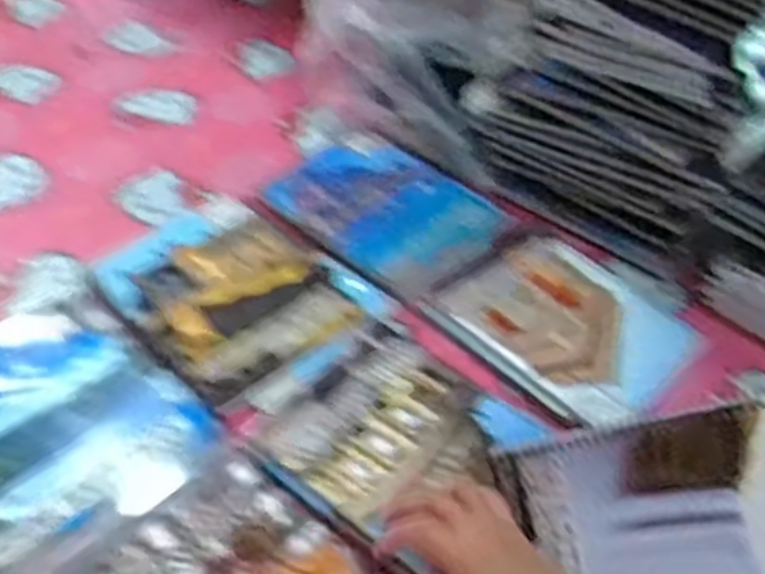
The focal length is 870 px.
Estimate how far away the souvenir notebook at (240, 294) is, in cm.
73.0
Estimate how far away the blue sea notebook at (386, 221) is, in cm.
83.3
